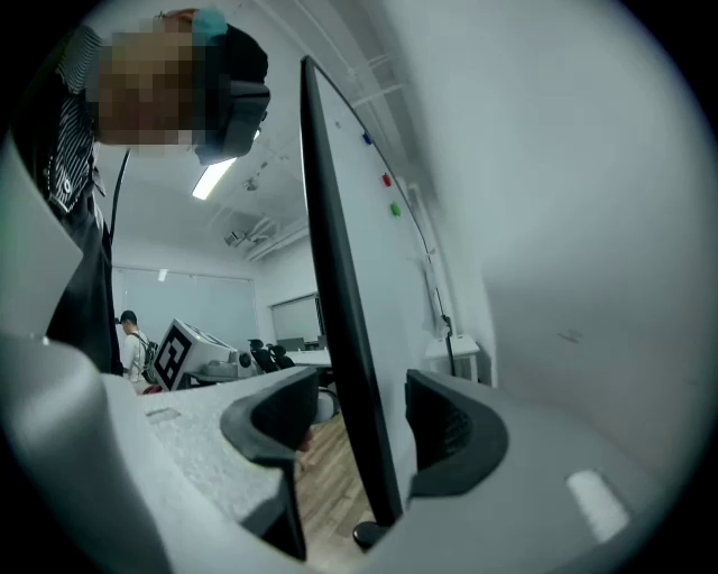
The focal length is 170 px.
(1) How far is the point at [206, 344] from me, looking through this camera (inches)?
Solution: 5.0 inches
